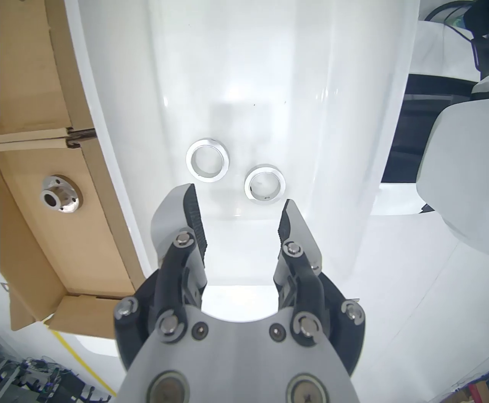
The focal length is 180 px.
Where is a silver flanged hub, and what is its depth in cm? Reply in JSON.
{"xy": [60, 194], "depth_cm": 22.7}
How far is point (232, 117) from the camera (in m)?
0.196
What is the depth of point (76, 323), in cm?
30.3
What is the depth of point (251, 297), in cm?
32.5
